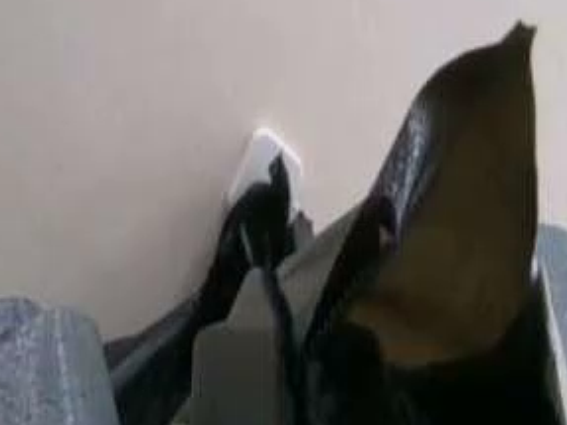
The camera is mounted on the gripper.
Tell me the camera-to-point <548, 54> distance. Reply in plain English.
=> 616 mm.
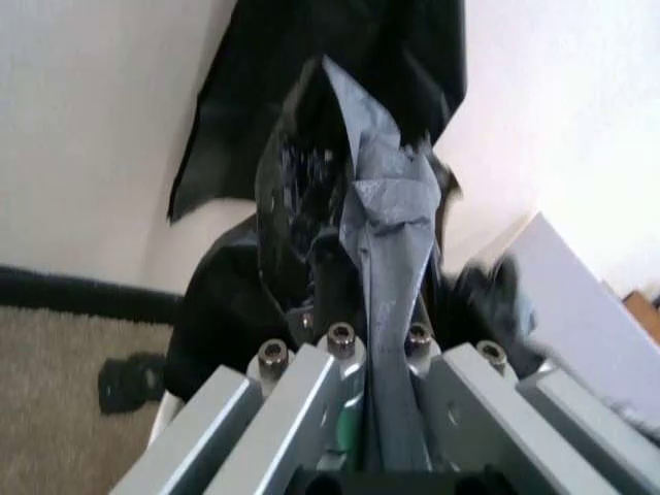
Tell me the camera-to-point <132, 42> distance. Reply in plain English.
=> 316 mm.
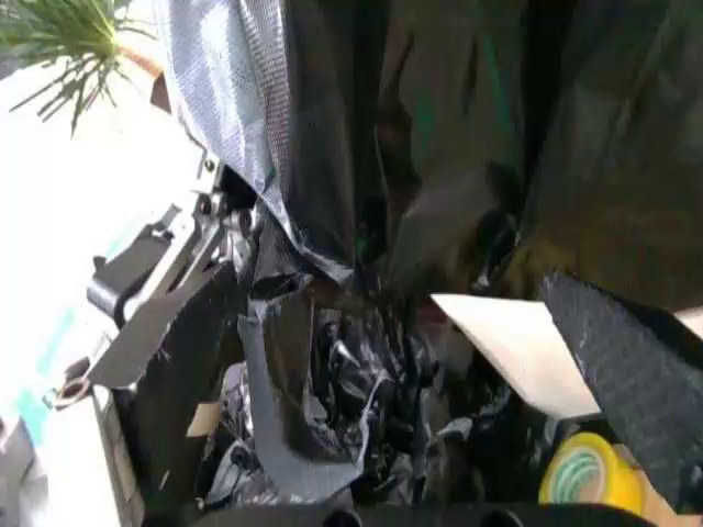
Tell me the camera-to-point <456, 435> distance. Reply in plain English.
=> 604 mm.
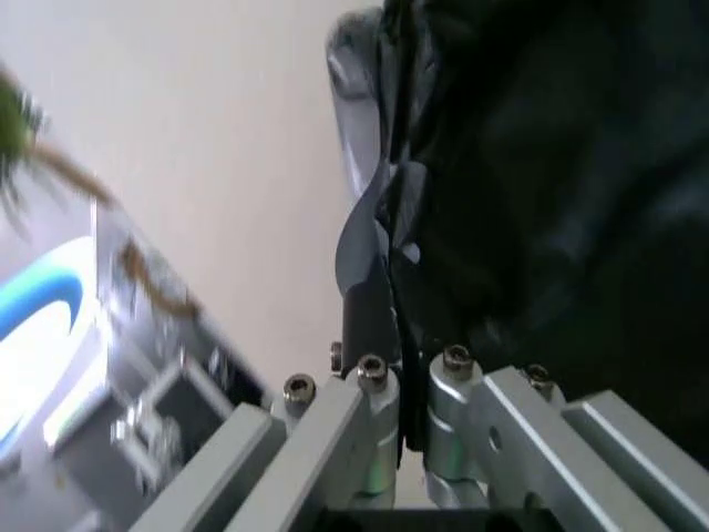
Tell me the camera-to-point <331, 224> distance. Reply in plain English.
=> 430 mm.
